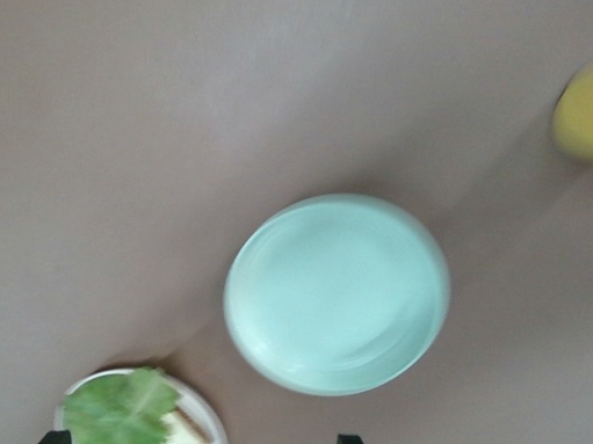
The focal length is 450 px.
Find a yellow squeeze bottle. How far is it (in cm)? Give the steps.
Location: (584, 110)
Opposite edges: (579, 71), (579, 158)
Apparent size = 158 − 71 = 87 px
Real size ≈ 6.6 cm
Distance = focal length × real size / apparent size = 450 × 6.6 / 87 = 34.1 cm
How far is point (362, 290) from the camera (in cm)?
42.8
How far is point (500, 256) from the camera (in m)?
0.404
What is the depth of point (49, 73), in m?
0.396
